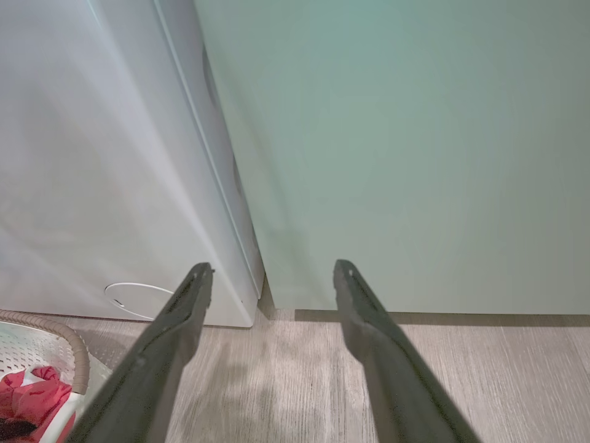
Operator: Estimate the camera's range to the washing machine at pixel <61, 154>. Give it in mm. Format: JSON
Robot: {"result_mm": 165}
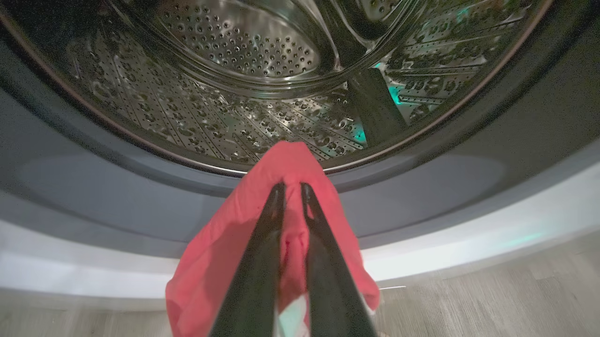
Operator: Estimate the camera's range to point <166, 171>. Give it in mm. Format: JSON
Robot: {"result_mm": 209}
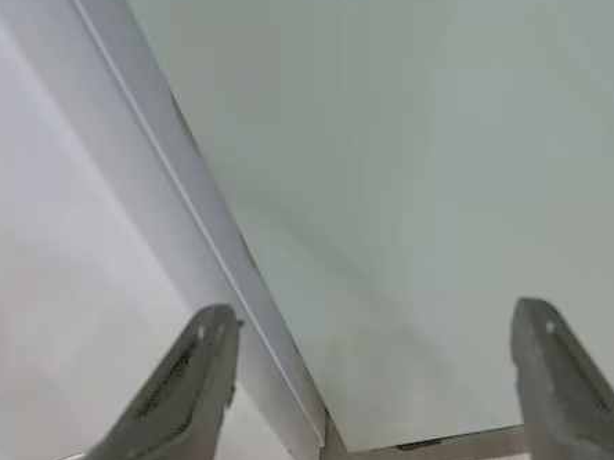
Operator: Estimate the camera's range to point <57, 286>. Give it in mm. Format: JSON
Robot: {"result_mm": 314}
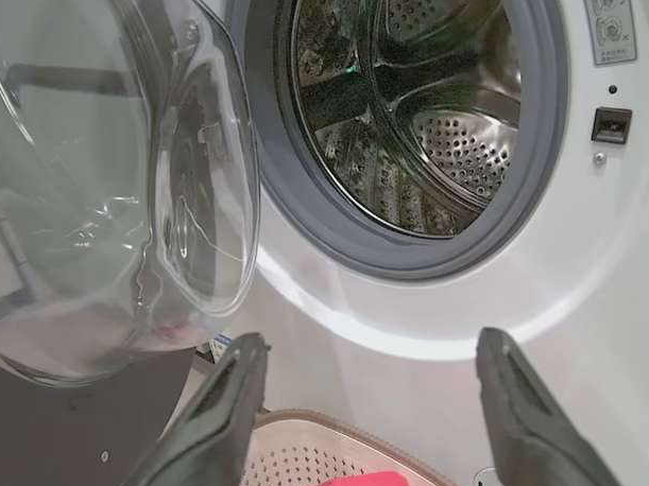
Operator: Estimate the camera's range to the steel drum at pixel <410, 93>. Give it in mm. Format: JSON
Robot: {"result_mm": 774}
